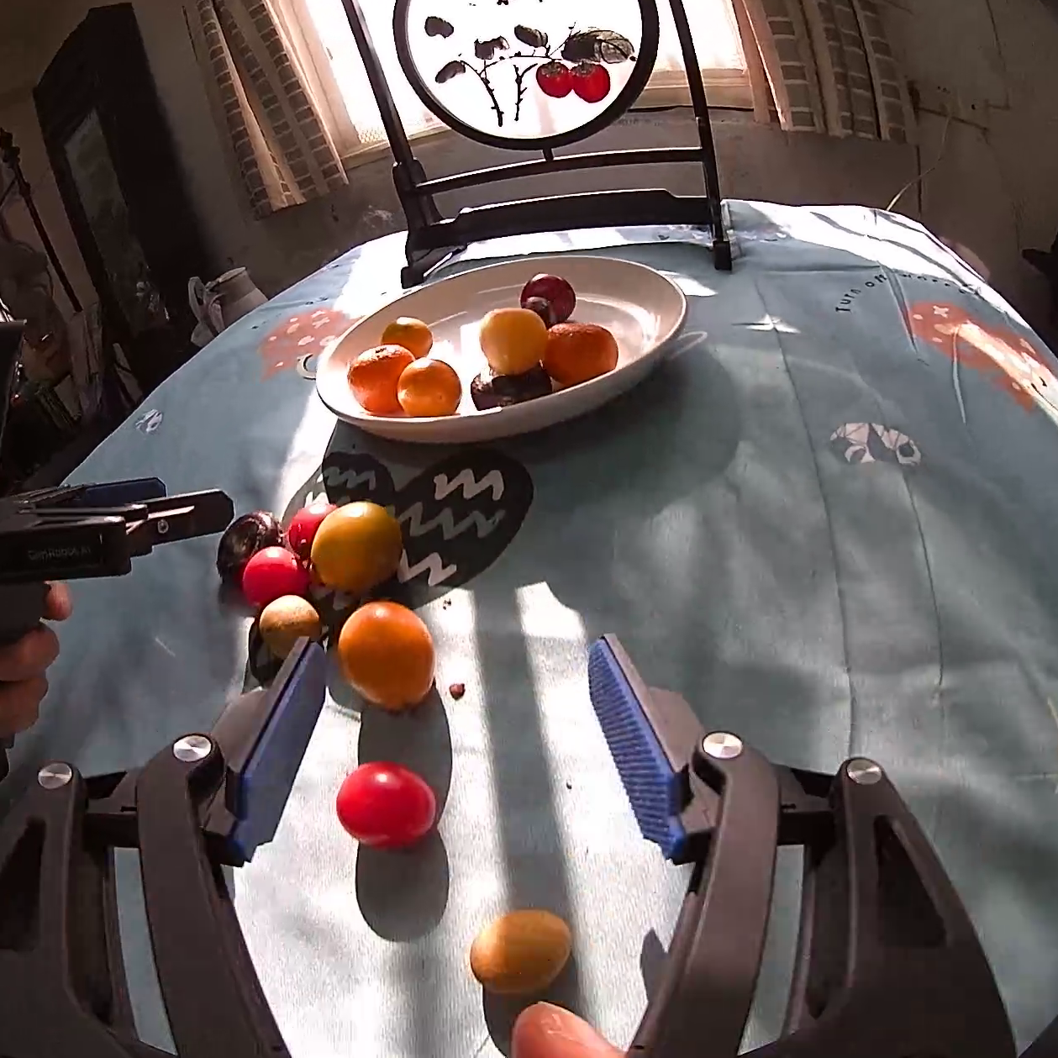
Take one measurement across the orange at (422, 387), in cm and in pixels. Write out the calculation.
True size ≈ 3.6 cm
Endpoints: (397, 387), (461, 387)
Size in pixels = 461 - 397 = 64 px
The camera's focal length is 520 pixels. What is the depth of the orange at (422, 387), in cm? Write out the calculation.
Depth = focal length * true size / size in pixels = 520 * 3.6 / 64 = 29.2 cm
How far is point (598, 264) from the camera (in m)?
0.379
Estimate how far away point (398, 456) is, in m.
0.301
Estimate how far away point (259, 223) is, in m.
1.323
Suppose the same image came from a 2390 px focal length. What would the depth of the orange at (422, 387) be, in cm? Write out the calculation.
Depth = focal length * true size / size in pixels = 2390 * 3.6 / 64 = 134.4 cm
